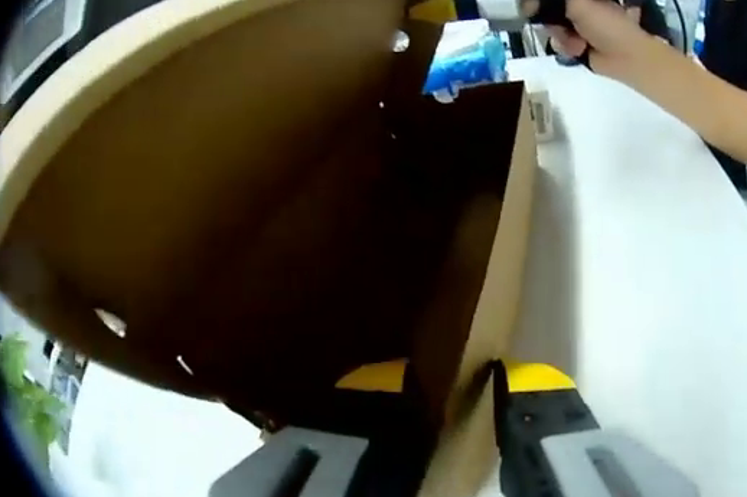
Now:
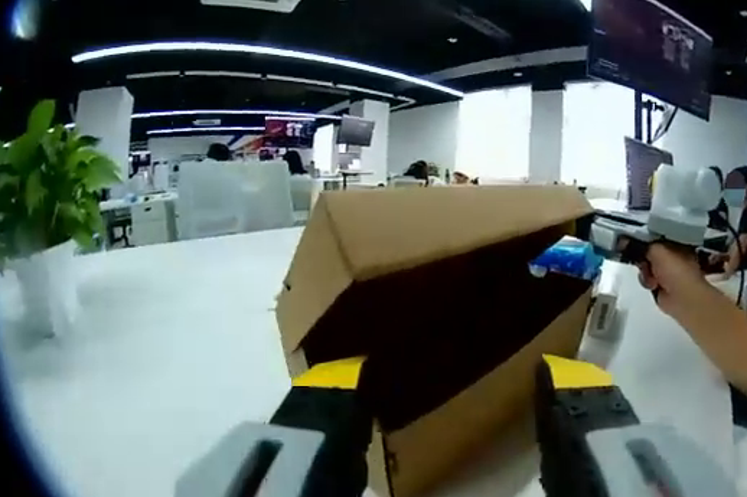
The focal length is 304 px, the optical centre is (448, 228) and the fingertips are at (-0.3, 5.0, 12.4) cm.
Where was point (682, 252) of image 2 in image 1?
[606, 1]
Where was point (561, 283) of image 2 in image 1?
[485, 94]
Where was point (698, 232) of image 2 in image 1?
out of view
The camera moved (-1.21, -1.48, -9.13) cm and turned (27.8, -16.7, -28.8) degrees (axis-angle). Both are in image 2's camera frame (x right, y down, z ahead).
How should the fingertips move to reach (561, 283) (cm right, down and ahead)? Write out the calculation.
In image 1: (485, 94)
Lens distortion: too large to triangulate
Depth by eye ≈ 34.0 cm
Right of the camera ≈ 13.4 cm
Down from the camera ≈ 6.5 cm
Offset = (right, down, depth) - fingertips = (13.4, 6.5, 34.0) - (-0.3, 5.0, 12.4) = (13.7, 1.5, 21.6) cm
Between the fingers? no
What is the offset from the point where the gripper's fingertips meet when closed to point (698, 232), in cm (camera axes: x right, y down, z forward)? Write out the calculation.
In image 1: out of view, so can't triangulate
Depth by eye ≈ 21.3 cm
Right of the camera ≈ 23.4 cm
Down from the camera ≈ 0.4 cm
Offset = (right, down, depth) - fingertips = (23.4, 0.4, 21.3) - (-0.3, 5.0, 12.4) = (23.7, -4.6, 8.9) cm
Between the fingers? no
